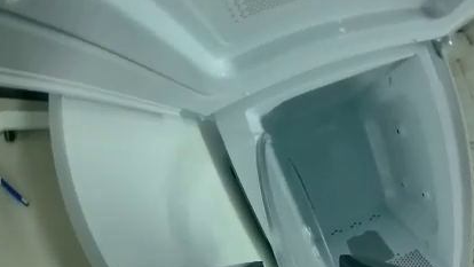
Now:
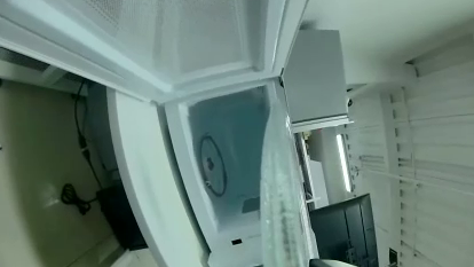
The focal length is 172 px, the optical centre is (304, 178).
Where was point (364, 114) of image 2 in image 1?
hidden
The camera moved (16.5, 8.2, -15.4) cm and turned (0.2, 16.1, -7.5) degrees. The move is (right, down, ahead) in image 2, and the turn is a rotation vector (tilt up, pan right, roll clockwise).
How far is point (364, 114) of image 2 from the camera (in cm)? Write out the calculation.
Match in image 1: hidden, so can't triangulate
Estimated depth ≈ 308.9 cm
